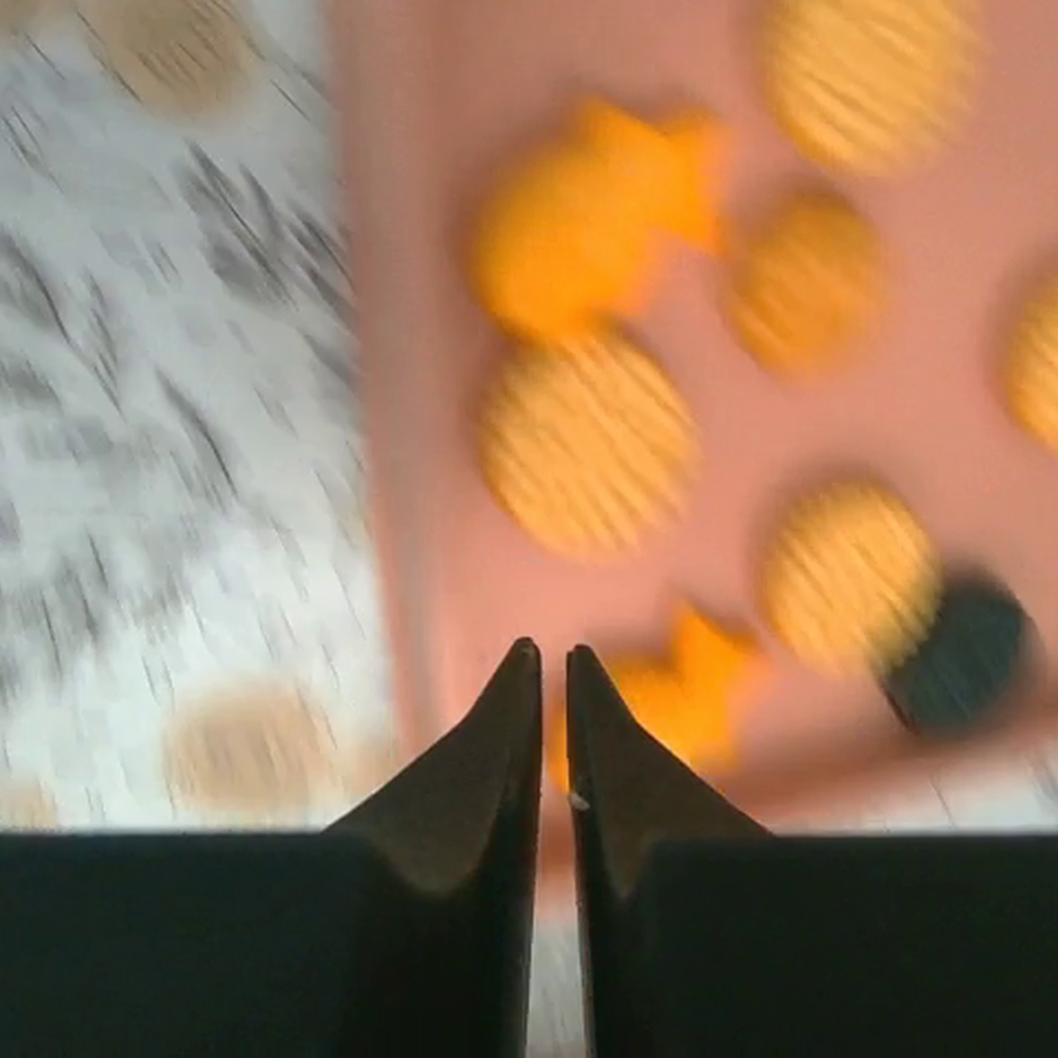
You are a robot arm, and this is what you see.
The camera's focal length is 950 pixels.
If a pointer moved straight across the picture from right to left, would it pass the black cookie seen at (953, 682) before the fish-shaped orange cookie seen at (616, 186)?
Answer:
yes
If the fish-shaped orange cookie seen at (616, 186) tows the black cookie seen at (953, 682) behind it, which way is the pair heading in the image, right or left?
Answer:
left
